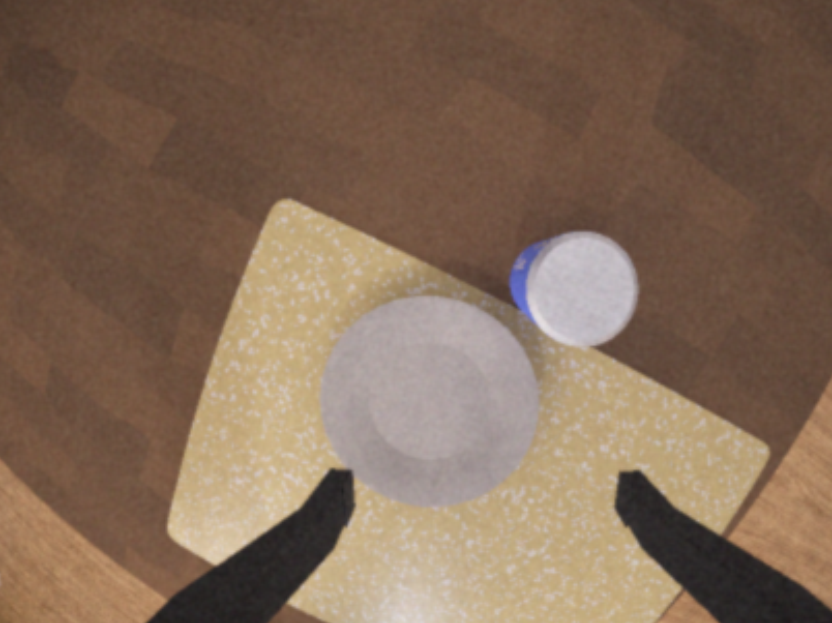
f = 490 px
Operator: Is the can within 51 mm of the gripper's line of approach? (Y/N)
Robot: N
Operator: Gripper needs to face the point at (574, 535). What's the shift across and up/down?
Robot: right by 95 mm, then down by 169 mm
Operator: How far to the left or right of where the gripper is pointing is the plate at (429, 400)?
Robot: left by 35 mm
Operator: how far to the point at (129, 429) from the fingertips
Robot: about 434 mm
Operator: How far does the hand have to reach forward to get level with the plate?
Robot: about 235 mm
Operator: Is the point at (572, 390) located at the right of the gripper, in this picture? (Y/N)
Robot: Y
